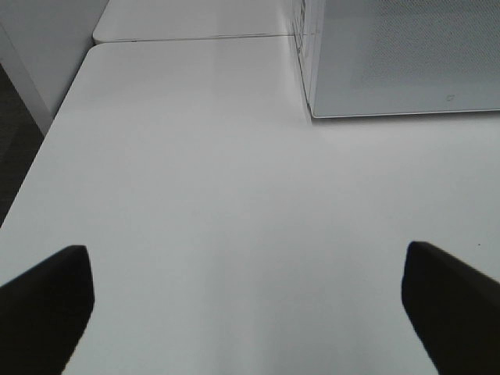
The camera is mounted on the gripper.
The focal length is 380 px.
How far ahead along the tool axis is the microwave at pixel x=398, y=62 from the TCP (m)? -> around 0.350 m
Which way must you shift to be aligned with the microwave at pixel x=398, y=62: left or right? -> right
